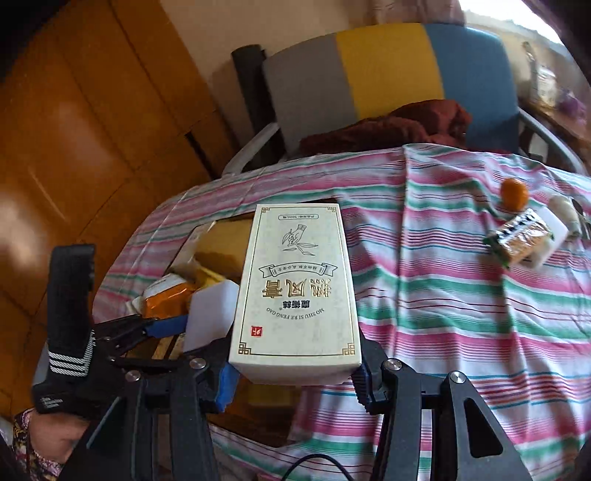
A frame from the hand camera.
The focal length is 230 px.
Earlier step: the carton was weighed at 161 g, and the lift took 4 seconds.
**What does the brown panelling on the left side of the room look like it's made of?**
Wood, with a glossy finish.

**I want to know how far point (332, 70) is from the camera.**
Point (332, 70) sits about 66.7 cm away.

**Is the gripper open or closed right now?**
It is partly open, with its jaws on either side of a cream box.

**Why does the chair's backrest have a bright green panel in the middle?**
The middle panel is yellow, not green.

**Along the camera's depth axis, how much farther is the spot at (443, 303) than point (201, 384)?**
Approximately 12.2 cm.

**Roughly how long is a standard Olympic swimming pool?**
50 metres.

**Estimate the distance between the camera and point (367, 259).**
About 25.0 cm.

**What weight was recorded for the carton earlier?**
The carton was recorded at 161 g.

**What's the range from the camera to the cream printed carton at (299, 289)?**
9.4 cm.

